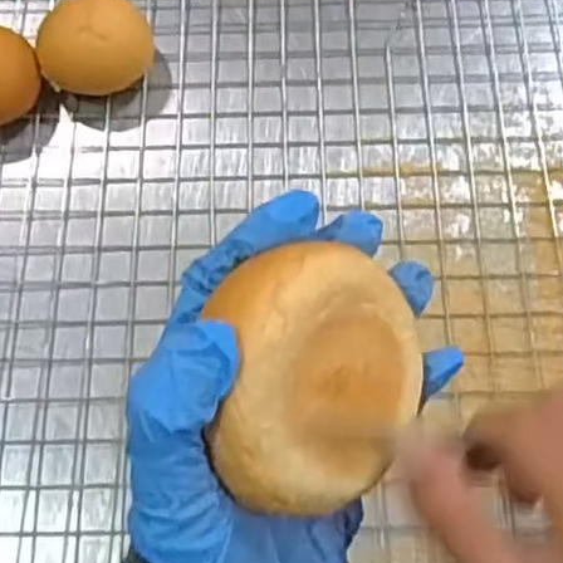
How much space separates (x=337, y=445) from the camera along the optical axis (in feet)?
0.83

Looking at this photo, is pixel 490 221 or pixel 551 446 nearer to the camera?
pixel 551 446

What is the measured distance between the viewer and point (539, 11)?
62.9 cm

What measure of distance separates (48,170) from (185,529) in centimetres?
41.5

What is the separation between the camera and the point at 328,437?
25.2 cm

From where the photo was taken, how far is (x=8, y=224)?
593 mm

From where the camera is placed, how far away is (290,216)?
0.26 m

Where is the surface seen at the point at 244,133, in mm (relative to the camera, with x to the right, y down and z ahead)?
(-26, -106, 610)

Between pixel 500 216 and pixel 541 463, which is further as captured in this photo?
pixel 500 216

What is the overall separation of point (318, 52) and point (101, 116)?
16.8 cm

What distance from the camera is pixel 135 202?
599 millimetres

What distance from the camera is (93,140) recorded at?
61.6 centimetres

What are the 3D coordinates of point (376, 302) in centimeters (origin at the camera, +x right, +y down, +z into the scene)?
(2.8, 0.6, 25.8)

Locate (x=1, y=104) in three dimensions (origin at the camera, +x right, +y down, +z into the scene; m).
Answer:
(-0.198, -0.126, 0.605)

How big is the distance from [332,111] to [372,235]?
1.171 ft

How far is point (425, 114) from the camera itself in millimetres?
606

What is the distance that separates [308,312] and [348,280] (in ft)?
0.06

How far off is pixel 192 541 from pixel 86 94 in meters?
0.44

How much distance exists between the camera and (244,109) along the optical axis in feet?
2.02

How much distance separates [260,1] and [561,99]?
236 millimetres
